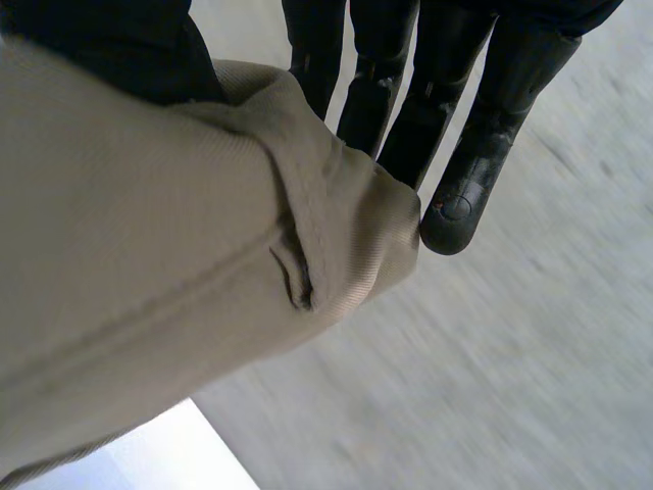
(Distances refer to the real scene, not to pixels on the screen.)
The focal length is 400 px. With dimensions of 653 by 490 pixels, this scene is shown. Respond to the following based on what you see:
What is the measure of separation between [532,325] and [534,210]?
5.66 inches

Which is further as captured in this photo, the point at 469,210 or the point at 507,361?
the point at 507,361

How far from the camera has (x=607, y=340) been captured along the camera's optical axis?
1.595ft

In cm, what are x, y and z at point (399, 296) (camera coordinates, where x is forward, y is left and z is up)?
(51.2, -9.7, -7.0)

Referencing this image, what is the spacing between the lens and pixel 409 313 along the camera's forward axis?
1.669ft

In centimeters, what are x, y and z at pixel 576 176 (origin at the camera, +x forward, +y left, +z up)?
(50.9, -32.4, 8.4)

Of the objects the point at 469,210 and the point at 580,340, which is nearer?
the point at 469,210

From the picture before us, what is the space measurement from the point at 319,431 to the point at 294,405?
44 mm

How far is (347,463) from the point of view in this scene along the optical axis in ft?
1.626

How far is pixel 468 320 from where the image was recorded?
1.648 ft

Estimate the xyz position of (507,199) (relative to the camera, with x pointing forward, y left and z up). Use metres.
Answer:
(0.513, -0.237, 0.054)

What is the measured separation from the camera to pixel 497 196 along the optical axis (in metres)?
0.515

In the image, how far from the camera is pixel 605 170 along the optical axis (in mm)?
507

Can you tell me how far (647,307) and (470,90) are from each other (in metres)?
0.348

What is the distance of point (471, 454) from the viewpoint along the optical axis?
48.5 cm

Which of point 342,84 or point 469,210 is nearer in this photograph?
point 469,210

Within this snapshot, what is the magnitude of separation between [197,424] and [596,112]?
0.641 meters

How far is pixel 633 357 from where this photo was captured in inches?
18.96

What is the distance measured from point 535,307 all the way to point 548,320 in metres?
0.021

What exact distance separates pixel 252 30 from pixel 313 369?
0.474m

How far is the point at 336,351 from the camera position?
1.676ft
